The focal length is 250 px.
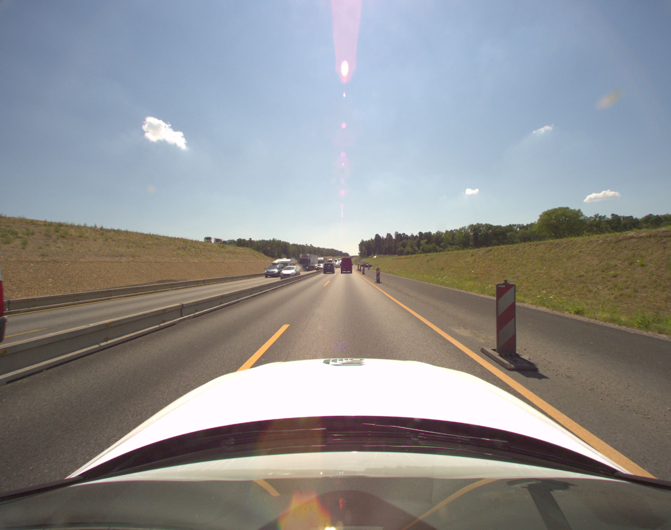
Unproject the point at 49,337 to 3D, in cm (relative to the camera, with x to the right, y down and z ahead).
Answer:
(-449, 113, 388)

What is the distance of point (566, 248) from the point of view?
15096mm

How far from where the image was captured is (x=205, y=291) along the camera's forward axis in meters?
16.5

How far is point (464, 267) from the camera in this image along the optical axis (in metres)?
24.1

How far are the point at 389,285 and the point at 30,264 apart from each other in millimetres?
16651

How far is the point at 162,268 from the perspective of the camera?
168 feet

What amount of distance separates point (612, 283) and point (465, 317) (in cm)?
816

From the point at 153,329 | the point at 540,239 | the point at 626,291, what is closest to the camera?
the point at 153,329

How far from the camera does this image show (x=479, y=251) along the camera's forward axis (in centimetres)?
2524

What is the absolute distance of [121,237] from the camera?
59.8m

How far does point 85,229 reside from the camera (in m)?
52.3

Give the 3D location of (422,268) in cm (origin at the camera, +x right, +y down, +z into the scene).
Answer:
(1167, 74, 3582)

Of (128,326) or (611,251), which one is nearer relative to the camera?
(128,326)

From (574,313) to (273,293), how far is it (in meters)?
12.8

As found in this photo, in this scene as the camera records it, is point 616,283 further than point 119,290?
No

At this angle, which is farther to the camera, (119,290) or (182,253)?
(182,253)

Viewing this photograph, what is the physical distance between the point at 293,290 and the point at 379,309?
7922 mm

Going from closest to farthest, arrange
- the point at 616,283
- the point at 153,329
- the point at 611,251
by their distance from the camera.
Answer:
1. the point at 153,329
2. the point at 616,283
3. the point at 611,251

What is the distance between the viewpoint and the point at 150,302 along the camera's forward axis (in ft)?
37.1

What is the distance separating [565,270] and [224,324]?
16.1m

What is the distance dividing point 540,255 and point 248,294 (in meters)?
18.0

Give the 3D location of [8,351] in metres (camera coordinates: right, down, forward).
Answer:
(-4.38, 1.15, 3.31)

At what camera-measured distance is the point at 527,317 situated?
704cm
